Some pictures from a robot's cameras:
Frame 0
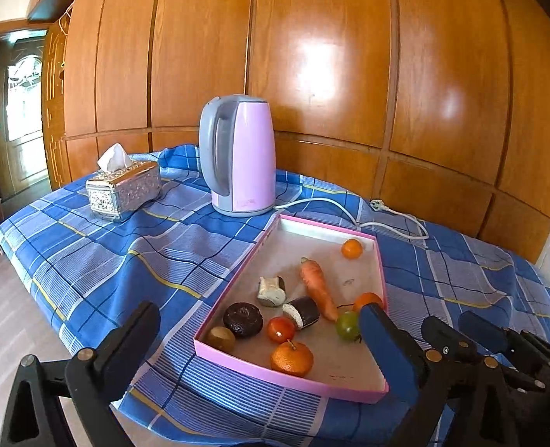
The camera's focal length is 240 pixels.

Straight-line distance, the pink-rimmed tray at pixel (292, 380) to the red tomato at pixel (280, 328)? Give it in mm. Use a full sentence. Between the pink-rimmed tray at pixel (292, 380) and the red tomato at pixel (280, 328), the distance is 60 millimetres.
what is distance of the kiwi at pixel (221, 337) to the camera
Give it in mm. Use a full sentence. Looking through the camera, the kiwi at pixel (221, 337) is about 201 millimetres away.
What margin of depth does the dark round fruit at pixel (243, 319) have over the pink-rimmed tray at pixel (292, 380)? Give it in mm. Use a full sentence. Relative to the camera, the dark round fruit at pixel (243, 319) is deeper than the pink-rimmed tray at pixel (292, 380) by 58 millimetres.
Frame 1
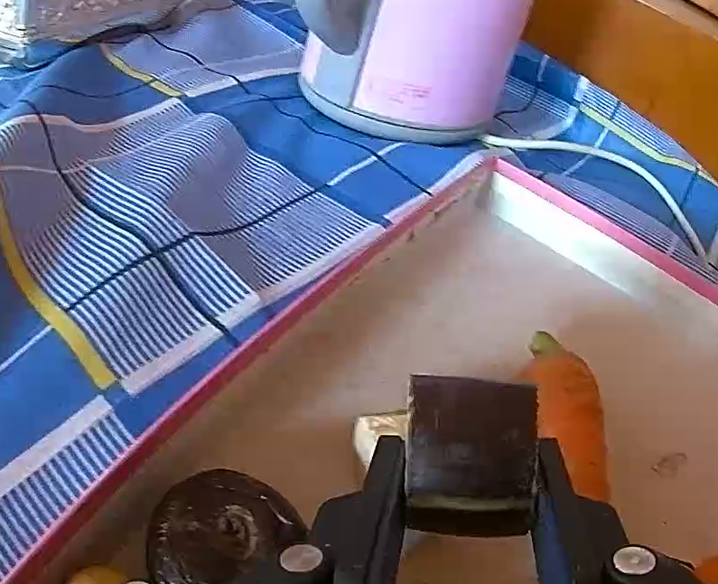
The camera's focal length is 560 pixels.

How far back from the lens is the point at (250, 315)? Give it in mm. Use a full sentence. The point at (250, 315) sits 198 millimetres from the camera.
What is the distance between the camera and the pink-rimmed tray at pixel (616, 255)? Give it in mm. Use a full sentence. In camera coordinates, the pink-rimmed tray at pixel (616, 255) has a depth of 269 millimetres.
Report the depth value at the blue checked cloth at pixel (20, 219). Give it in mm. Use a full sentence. The camera's distance to the blue checked cloth at pixel (20, 219) comes out to 201 millimetres.
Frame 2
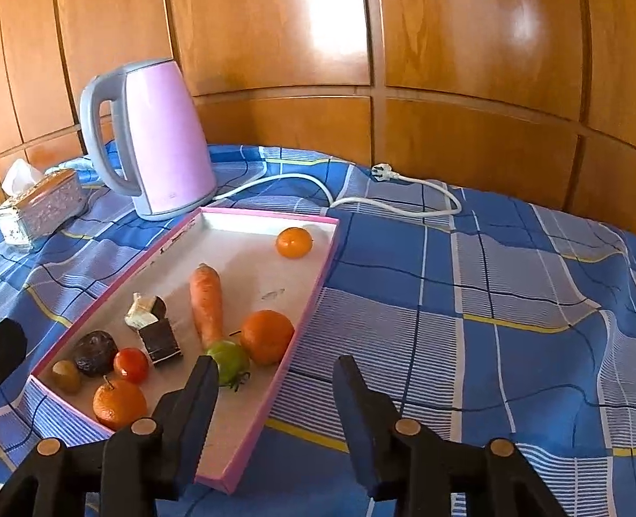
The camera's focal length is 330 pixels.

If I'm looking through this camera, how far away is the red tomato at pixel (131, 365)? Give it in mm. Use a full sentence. The camera sees the red tomato at pixel (131, 365) at a depth of 205 millimetres.
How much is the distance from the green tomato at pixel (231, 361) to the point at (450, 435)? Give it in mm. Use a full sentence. Going straight from the green tomato at pixel (231, 361) to the point at (450, 435) covers 160 millimetres.
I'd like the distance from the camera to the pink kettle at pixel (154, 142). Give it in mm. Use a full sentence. The camera sees the pink kettle at pixel (154, 142) at a depth of 393 millimetres.
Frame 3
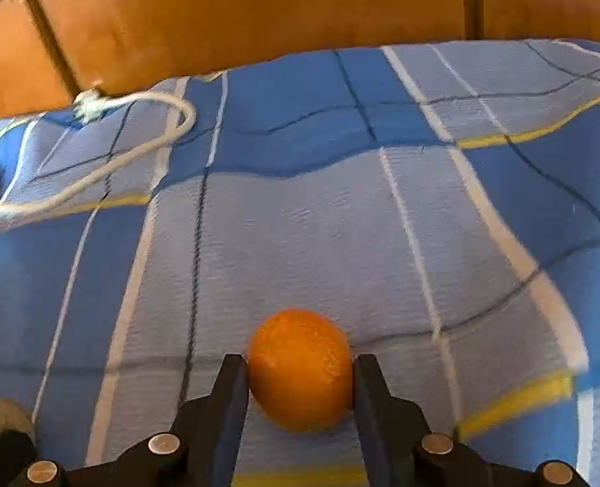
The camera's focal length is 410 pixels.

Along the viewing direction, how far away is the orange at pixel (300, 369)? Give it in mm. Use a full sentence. The z-distance from the camera to the orange at pixel (300, 369) is 109 millimetres.
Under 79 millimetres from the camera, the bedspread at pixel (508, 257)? no
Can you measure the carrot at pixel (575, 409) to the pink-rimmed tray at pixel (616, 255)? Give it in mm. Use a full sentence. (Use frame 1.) Taking depth into account, the carrot at pixel (575, 409) and the pink-rimmed tray at pixel (616, 255) are 138 millimetres apart.
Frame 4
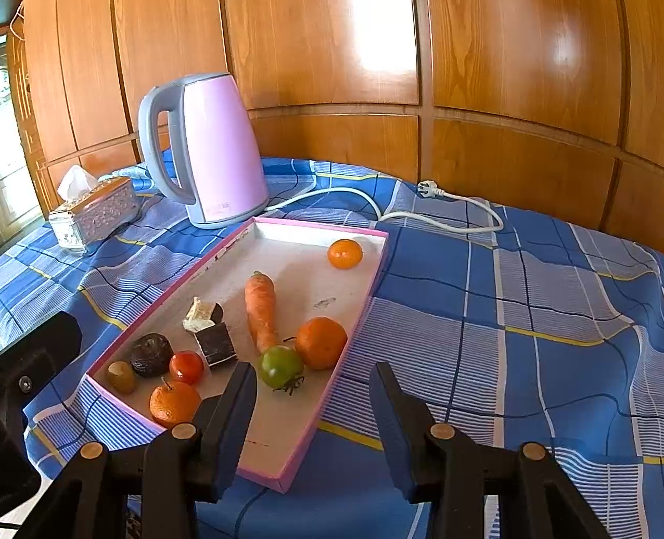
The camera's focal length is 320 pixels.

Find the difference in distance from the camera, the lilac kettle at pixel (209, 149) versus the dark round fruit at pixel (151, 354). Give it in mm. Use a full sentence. Depth-wise, the lilac kettle at pixel (209, 149) exceeds the dark round fruit at pixel (151, 354) by 183 millimetres.
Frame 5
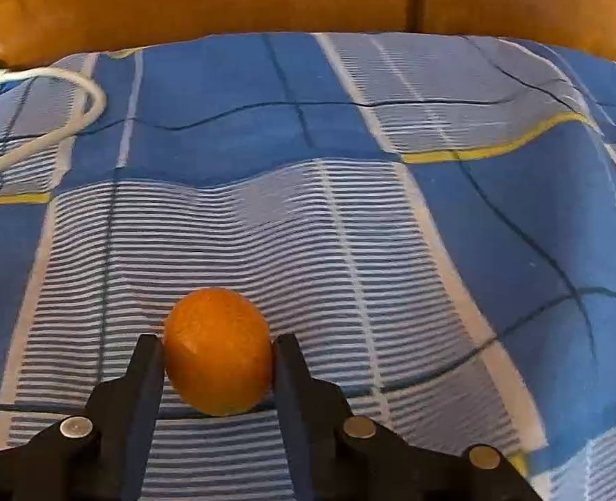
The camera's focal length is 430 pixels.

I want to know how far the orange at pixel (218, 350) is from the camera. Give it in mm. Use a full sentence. The z-distance from the camera to the orange at pixel (218, 350) is 111 millimetres.
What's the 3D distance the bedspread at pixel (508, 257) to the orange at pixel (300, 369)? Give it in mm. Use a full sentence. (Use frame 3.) The bedspread at pixel (508, 257) and the orange at pixel (300, 369) are 100 millimetres apart.
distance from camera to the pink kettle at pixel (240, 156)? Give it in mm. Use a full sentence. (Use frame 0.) The pink kettle at pixel (240, 156) lies at roughly 427 millimetres from the camera.
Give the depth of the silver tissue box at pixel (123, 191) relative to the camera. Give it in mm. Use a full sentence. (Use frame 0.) Relative to the camera, the silver tissue box at pixel (123, 191) sits at a depth of 428 millimetres.
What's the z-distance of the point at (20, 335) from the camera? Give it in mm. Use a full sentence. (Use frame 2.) As far as I can tell, the point at (20, 335) is 82 millimetres from the camera.
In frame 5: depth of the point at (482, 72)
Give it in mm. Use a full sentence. Along the camera's viewing axis, the point at (482, 72) is 270 millimetres out.
